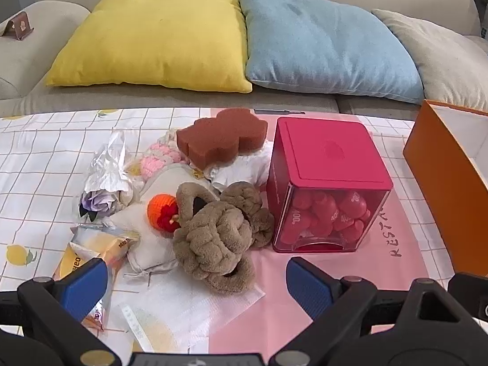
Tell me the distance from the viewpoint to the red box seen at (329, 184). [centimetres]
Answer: Approximately 31.4 centimetres.
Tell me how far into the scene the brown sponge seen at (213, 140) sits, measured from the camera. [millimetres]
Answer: Approximately 428 millimetres.
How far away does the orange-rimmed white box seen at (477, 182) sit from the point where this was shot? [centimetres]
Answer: Approximately 31.8 centimetres.
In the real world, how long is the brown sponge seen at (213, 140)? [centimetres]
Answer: Approximately 12.6 centimetres.
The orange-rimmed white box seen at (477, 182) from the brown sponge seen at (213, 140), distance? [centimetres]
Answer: Approximately 36.8 centimetres.
